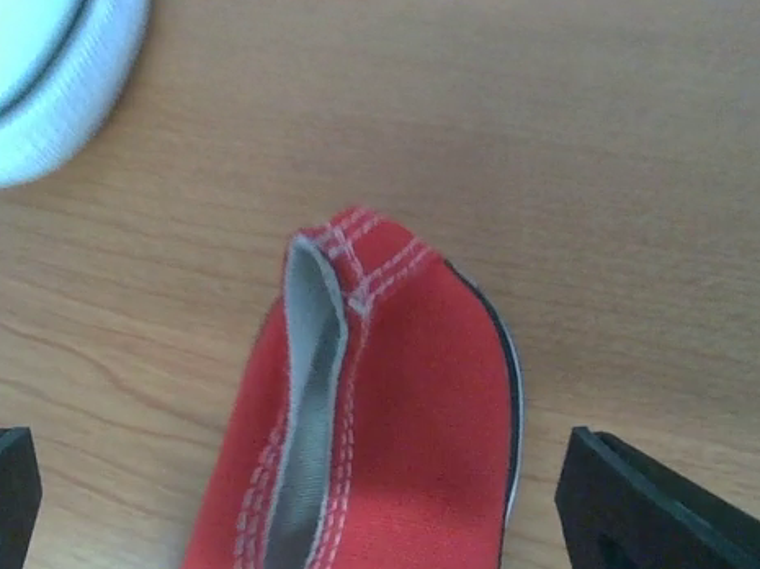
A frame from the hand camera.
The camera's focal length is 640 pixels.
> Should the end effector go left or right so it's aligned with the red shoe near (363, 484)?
I'm going with right.
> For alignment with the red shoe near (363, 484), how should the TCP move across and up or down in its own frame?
Move the gripper 0.013 meters to the right and 0.029 meters down.
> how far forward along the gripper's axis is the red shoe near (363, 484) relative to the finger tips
That'd be 0.024 meters.
